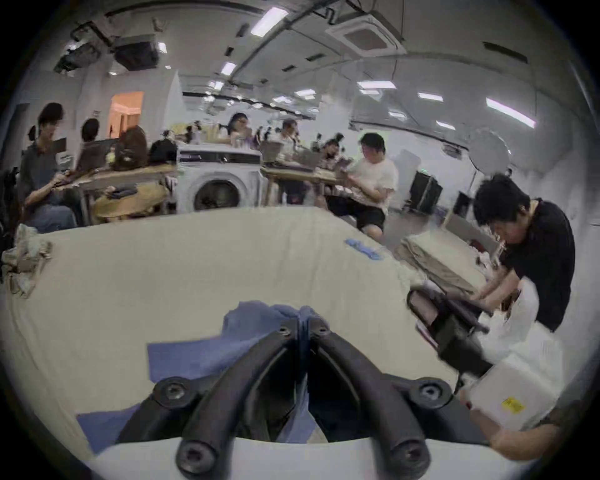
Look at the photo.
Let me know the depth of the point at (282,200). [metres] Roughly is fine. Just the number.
2.6
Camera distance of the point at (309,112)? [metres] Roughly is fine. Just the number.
6.2
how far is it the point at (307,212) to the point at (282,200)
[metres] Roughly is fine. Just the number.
1.6
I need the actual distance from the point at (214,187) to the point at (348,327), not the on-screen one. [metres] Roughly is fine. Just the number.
1.1
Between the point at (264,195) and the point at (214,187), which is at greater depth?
point at (264,195)
